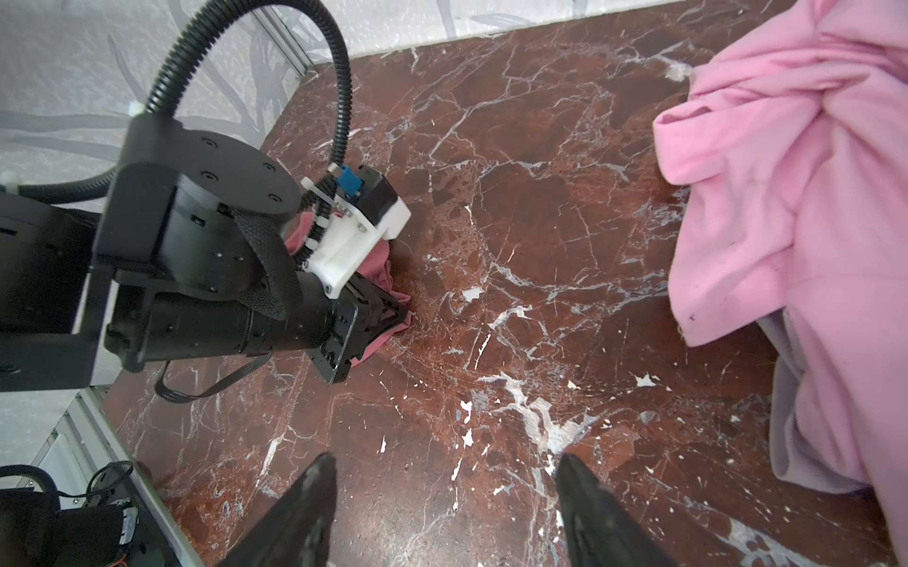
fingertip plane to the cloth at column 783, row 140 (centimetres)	14.5
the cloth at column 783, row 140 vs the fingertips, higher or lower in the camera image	higher
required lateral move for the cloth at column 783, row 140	right
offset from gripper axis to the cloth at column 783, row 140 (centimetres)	20.9 right, 7.4 up
